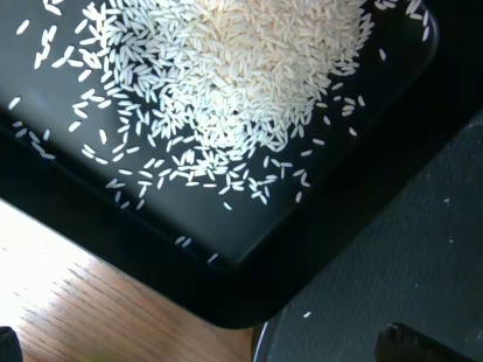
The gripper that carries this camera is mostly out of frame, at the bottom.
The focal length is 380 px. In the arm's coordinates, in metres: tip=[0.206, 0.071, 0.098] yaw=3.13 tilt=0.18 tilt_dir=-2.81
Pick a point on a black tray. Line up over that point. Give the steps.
Black tray: pixel (426, 89)
Where the gripper would land: (163, 196)
Offset right in the image ≈ 0.130 m
Offset up in the image ≈ 0.053 m
Image right, in the arm's axes = (cos(yaw), sin(yaw)) = (cos(3.13), sin(3.13)) = (-1.000, 0.012)
Image up, in the arm's axes = (-sin(yaw), cos(yaw)) = (-0.012, -1.000)
Move = offset right × image right + offset up × image up = 0.130 × (-1.000, 0.012) + 0.053 × (-0.012, -1.000) = (-0.131, -0.051) m
Goal = tip + move = (0.206, 0.071) + (-0.131, -0.051) = (0.075, 0.020) m
Length of the move = √((-0.131)² + (-0.051)²) = 0.141 m
Already lined up (within 0.02 m)? 0.141 ≥ 0.02, so no
